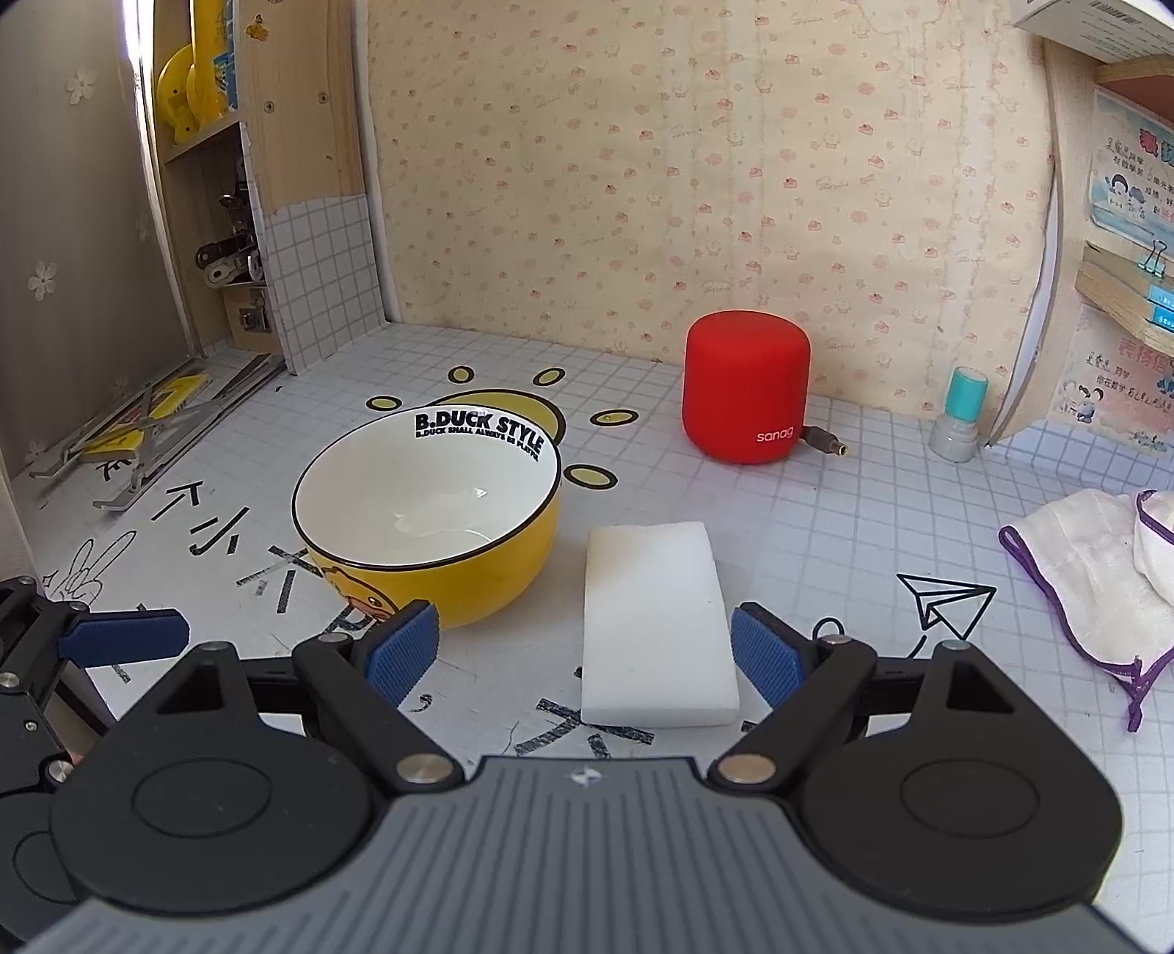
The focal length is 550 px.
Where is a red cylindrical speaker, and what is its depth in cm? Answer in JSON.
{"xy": [748, 362], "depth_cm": 29.2}
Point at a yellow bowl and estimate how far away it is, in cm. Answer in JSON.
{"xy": [438, 505], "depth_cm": 26.4}
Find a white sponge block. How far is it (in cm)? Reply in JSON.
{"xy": [658, 657], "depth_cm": 20.3}
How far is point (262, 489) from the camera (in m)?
0.324
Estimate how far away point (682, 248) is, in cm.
39.4
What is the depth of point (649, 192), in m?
0.376
